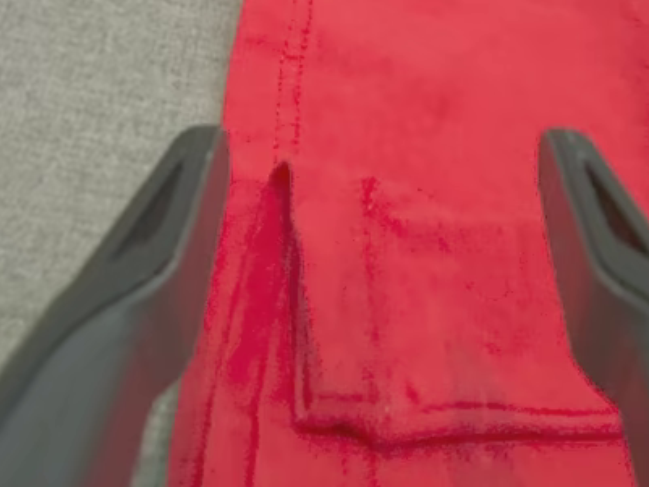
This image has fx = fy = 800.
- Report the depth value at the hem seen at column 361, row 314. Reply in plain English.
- Its depth is about 5.2 inches.
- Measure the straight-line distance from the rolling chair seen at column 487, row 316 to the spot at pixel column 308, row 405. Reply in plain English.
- I'd need a view that shows the rolling chair, and this one doesn't.
